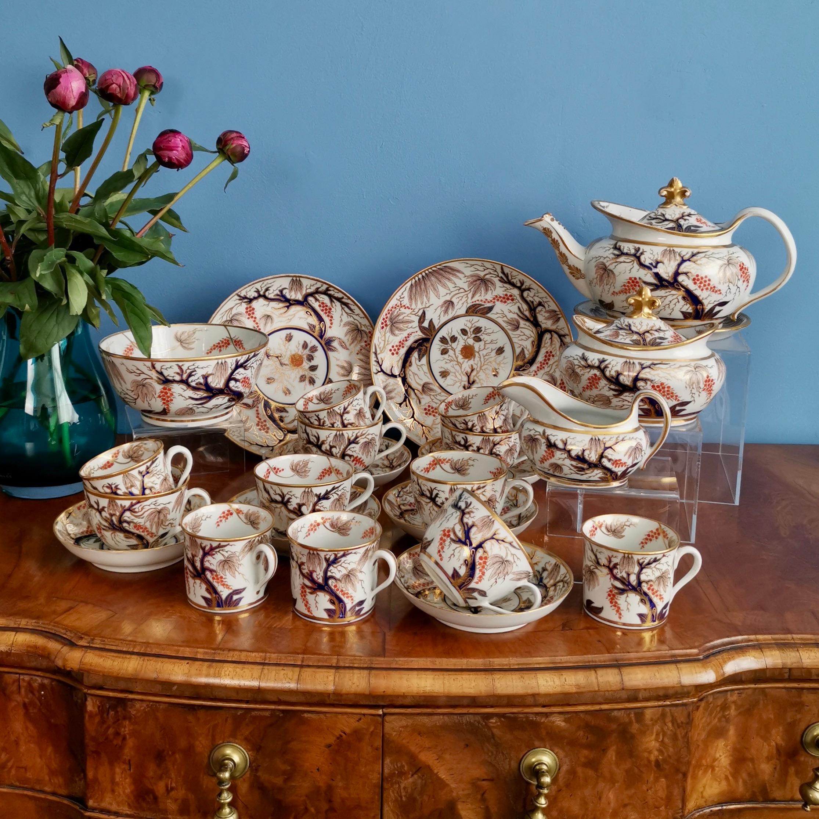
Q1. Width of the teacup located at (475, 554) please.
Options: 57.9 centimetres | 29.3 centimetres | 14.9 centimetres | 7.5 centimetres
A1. 7.5 centimetres

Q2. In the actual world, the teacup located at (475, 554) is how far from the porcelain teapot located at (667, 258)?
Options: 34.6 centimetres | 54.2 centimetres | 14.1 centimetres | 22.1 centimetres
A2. 34.6 centimetres

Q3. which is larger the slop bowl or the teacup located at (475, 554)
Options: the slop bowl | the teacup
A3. the slop bowl

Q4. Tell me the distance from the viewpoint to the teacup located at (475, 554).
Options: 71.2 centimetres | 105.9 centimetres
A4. 105.9 centimetres

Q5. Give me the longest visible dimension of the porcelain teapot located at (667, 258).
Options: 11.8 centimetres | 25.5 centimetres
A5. 25.5 centimetres

